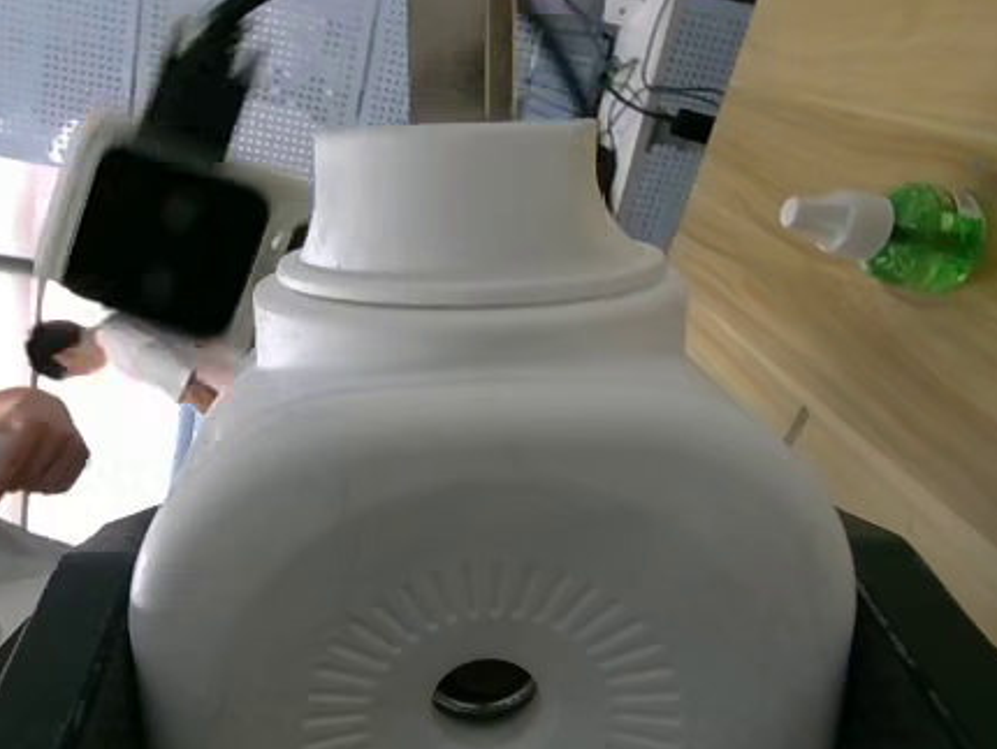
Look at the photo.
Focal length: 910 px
Input: Looking at the white cap located at (849, 223), how wide is it? (Unit: centimeters) Answer in JSON.
Output: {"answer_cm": 2.6}
Input: Estimate, in the real 3D scene, the distance from the white cap located at (849, 223) to the bottle located at (917, 237). (Unit: centimeters) Answer in JSON.
Output: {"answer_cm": 2.6}
Input: Give me the depth of the bottle located at (917, 237). (Unit: centimeters) Answer in JSON.
Output: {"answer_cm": 36.8}
Input: Estimate the physical length of the white cap located at (849, 223) from the picture. (Unit: centimeters) Answer in JSON.
Output: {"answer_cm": 4.6}
